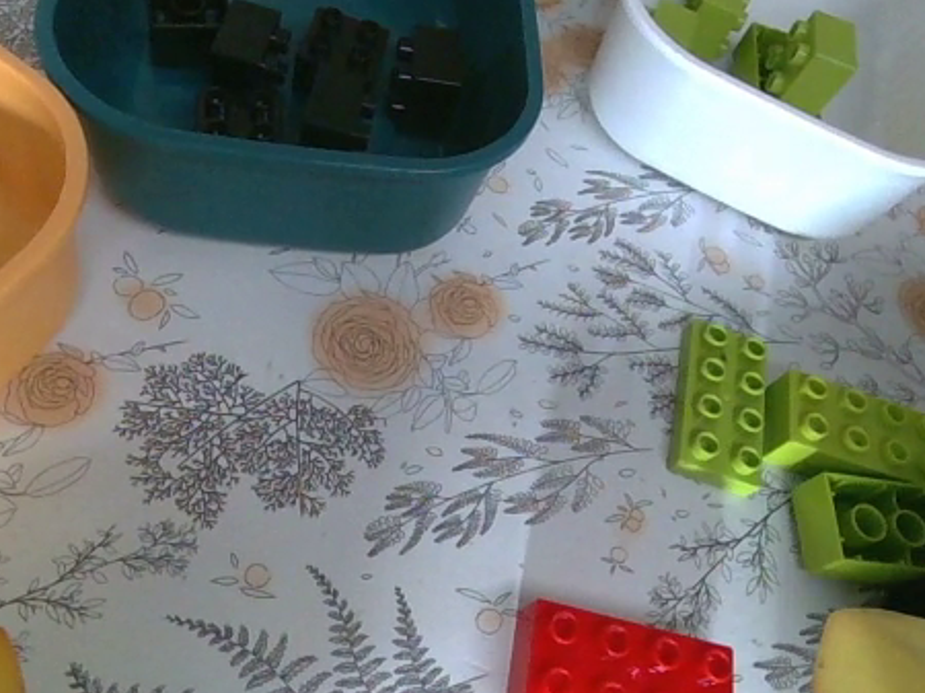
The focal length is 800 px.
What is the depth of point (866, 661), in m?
0.084
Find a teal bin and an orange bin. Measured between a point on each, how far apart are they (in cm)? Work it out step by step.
Teal bin: at (272, 202), depth ≈ 26.3 cm
Orange bin: at (5, 181), depth ≈ 27.3 cm
Gap across the image ≈ 9.4 cm
Depth gap = 27.3 - 26.3 = 1.0 cm
Total distance = sqrt(gap across the image^2 + depth gap^2) = sqrt(9.4^2 + 1.0^2) = 9.5 cm
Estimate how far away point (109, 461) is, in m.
0.250
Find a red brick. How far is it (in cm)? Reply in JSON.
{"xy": [621, 671], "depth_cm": 23.1}
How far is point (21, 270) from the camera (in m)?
0.204
